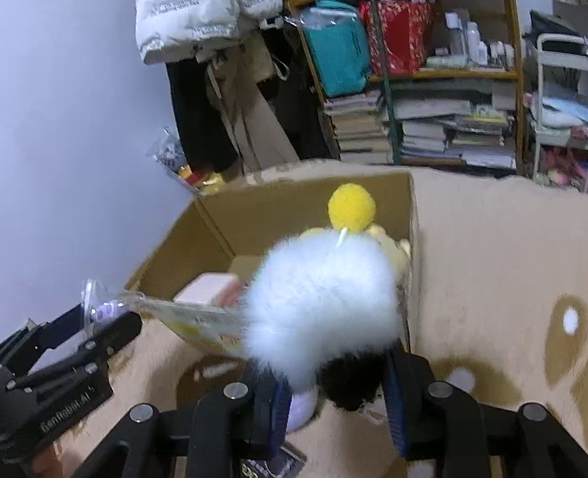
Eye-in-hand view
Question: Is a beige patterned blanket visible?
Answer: yep

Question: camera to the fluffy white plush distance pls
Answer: 3.7 inches, roughly.

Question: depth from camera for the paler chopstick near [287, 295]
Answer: There isn't a paler chopstick in this view.

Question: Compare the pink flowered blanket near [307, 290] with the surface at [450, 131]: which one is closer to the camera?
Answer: This image doesn't seem to have a pink flowered blanket in it.

